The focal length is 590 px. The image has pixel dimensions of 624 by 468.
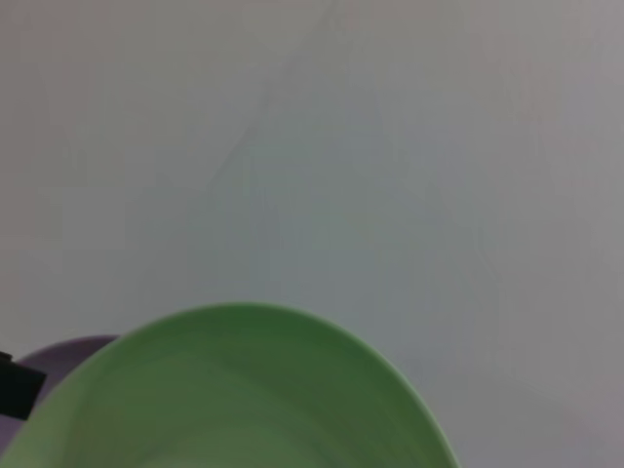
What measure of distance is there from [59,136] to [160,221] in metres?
0.128

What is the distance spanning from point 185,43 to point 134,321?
0.275 m

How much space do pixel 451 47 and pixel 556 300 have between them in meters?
0.263

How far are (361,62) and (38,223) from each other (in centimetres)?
34.1

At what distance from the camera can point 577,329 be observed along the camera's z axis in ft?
1.721

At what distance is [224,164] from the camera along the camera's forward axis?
56.3 cm

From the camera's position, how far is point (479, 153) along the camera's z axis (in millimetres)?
565

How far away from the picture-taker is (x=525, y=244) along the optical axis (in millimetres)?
546

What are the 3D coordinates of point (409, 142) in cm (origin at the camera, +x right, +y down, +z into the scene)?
(8.8, -8.9, 56.8)

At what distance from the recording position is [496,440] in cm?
50.6

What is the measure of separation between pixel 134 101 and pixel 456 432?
42.6 centimetres

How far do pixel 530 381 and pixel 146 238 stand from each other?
0.366m

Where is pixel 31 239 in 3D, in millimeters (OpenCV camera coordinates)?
(-261, 4, 543)

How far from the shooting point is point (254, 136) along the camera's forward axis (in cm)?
56.9

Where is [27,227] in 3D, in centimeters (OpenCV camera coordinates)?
(-26.6, -0.7, 54.5)

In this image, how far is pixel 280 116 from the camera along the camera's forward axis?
0.573 meters

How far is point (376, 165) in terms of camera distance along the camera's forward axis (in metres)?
0.563

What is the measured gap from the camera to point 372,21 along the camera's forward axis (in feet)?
1.944
